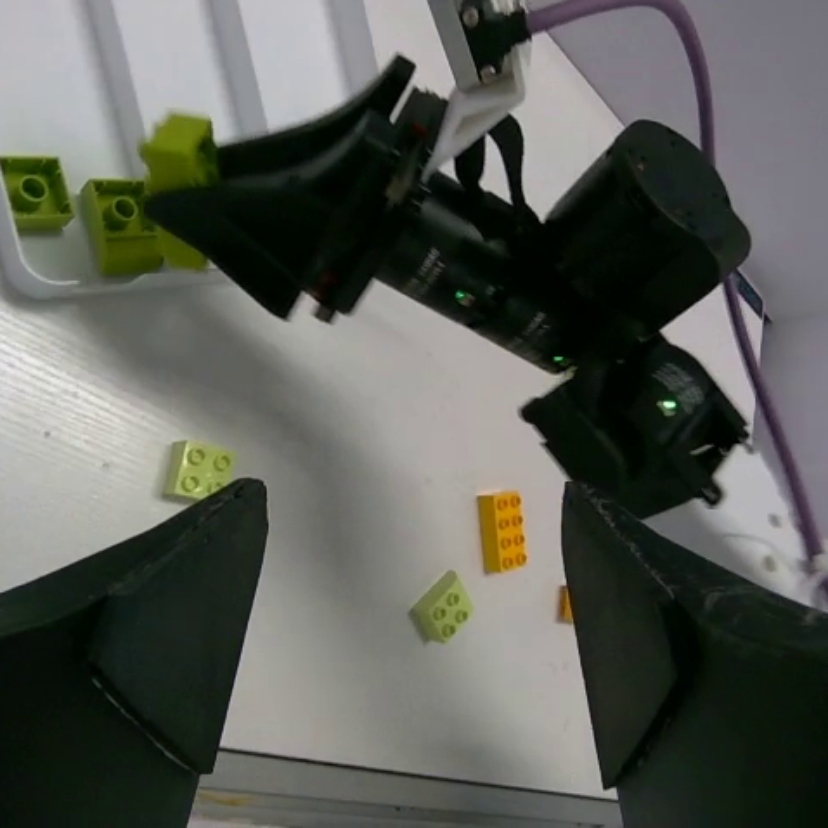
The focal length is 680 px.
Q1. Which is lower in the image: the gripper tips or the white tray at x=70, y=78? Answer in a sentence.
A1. The gripper tips are lower in the image.

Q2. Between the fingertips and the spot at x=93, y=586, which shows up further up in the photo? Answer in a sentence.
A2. In the photo, the fingertips appear further up.

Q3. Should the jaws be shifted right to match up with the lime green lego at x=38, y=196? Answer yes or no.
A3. No.

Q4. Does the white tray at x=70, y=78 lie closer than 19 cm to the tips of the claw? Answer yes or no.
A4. No.

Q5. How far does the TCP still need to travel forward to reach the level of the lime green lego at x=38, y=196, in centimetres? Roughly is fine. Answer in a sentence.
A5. Counting only the direction the gripper points, the lime green lego at x=38, y=196 is ahead of the jaw tips by 23 cm.

